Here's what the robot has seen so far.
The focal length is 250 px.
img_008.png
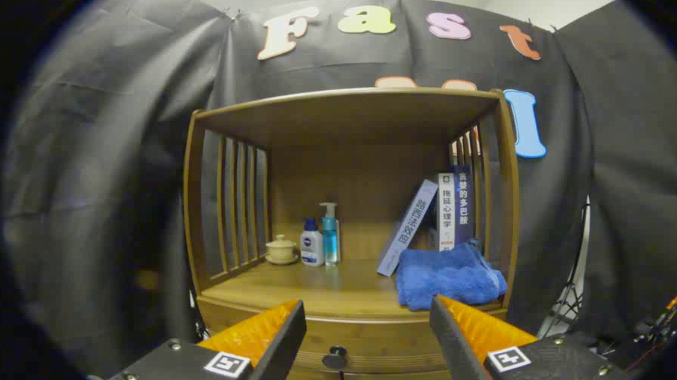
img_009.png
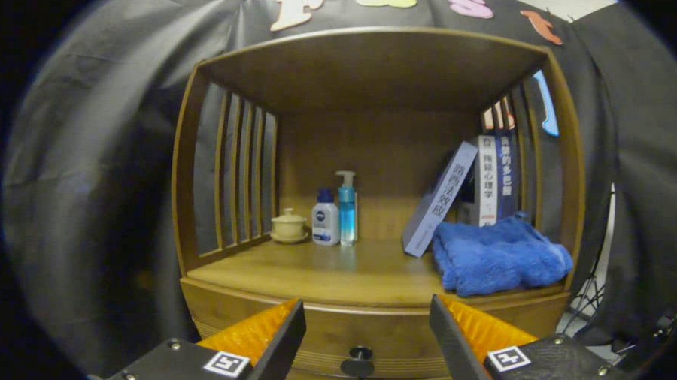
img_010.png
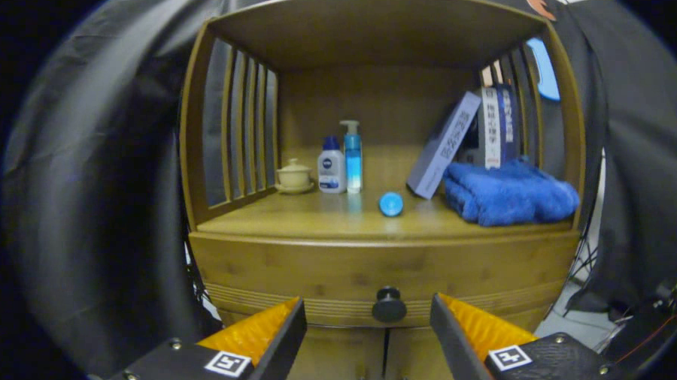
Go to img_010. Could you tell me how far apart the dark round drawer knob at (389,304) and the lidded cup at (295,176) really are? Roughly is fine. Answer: ~15 in.
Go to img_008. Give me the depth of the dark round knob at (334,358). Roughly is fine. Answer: ~11 in.
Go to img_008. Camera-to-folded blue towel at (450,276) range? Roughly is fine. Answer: ~13 in.
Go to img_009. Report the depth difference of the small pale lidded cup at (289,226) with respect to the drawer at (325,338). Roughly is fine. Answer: ~11 in.
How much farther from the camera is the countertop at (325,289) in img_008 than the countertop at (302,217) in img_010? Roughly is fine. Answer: 4 in.
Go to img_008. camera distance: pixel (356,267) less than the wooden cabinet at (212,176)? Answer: Yes.
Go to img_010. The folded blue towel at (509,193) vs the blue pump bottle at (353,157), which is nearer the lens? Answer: The folded blue towel.
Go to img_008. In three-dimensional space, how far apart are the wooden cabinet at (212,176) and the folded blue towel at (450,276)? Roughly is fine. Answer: ~31 in.
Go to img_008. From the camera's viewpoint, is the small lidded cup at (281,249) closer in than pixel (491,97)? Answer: No.
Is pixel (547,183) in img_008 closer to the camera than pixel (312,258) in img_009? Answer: No.
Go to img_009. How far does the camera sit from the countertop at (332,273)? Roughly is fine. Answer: ~14 in.
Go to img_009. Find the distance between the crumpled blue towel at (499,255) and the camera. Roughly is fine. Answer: ~9 in.
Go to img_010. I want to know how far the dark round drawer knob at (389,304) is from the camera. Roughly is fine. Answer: ~9 in.
